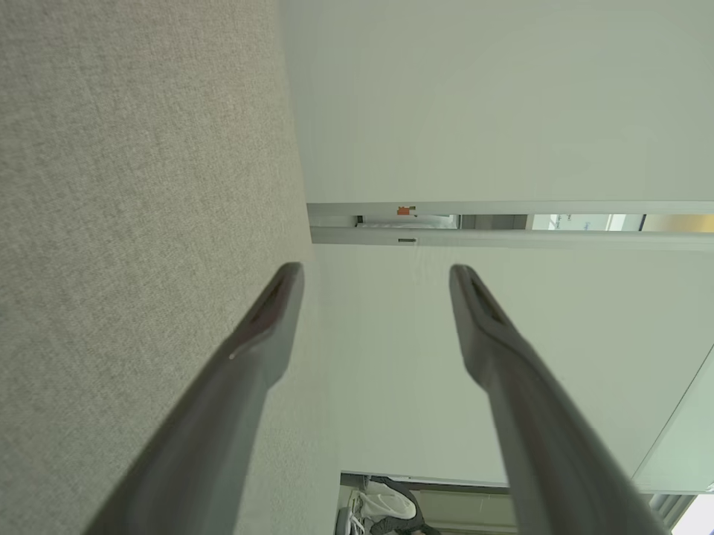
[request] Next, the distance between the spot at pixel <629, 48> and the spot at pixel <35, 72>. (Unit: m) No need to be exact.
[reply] about 0.75 m
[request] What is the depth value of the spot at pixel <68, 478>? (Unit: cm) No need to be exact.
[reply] about 15 cm
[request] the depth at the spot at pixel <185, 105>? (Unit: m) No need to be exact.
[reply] about 0.20 m
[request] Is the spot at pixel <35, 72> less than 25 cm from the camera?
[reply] yes
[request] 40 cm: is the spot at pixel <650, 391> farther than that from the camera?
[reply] yes
